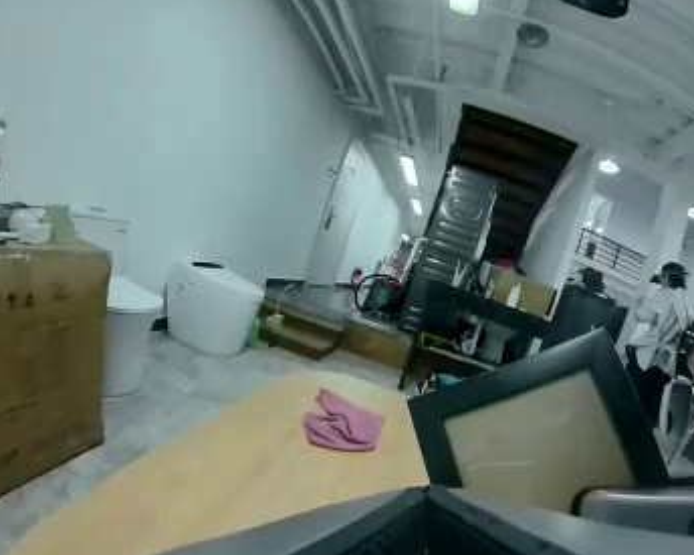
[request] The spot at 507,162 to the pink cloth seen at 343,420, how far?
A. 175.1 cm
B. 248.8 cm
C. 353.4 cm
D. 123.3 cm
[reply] C. 353.4 cm
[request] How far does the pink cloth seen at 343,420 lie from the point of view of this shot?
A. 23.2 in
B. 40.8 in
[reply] A. 23.2 in
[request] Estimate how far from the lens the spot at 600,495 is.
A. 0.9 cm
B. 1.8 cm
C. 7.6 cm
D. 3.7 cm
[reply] C. 7.6 cm
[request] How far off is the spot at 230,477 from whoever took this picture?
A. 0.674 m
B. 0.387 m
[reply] B. 0.387 m
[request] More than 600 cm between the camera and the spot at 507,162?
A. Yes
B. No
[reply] B. No
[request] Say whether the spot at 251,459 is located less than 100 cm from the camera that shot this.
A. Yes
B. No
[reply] A. Yes
